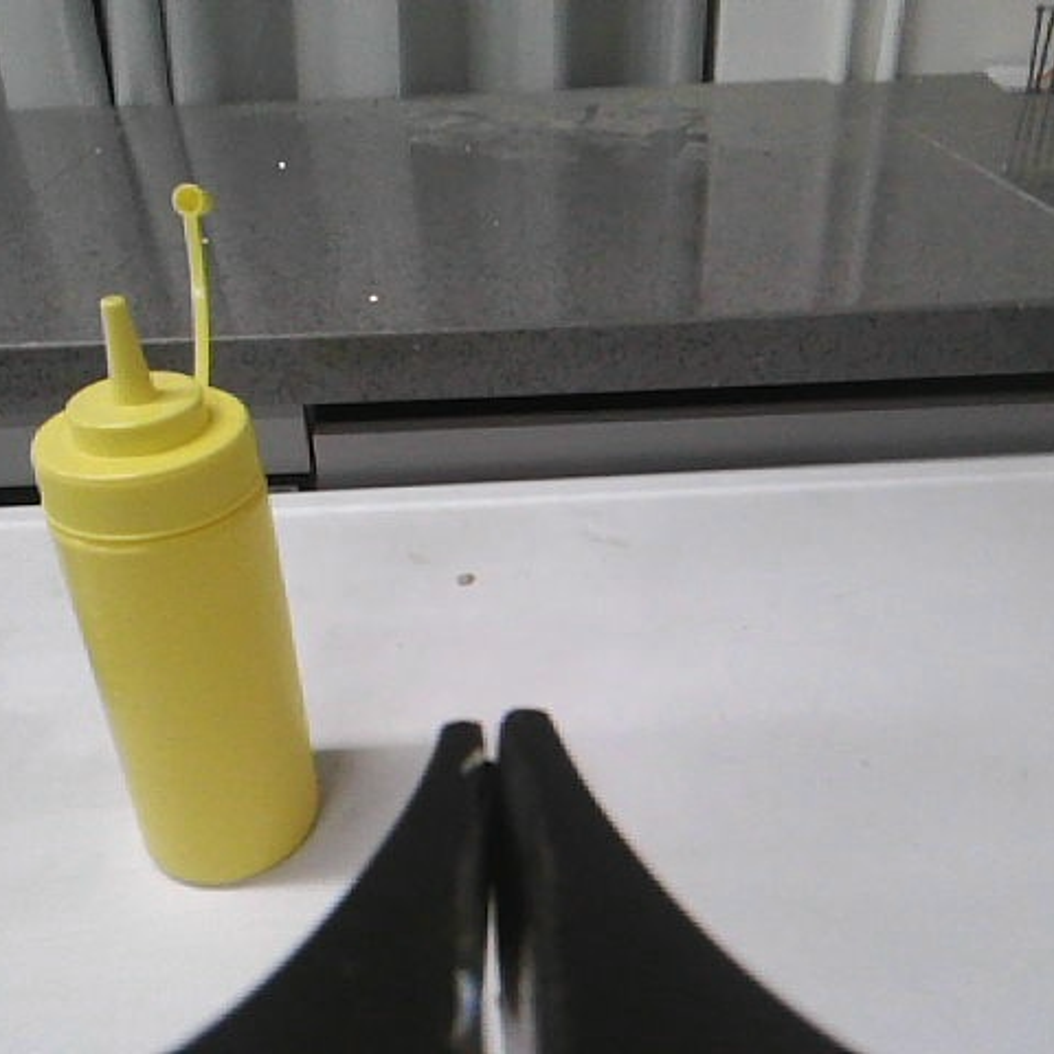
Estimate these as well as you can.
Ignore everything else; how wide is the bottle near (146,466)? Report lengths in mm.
approximately 59 millimeters
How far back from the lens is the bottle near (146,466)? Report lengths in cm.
approximately 30 centimeters
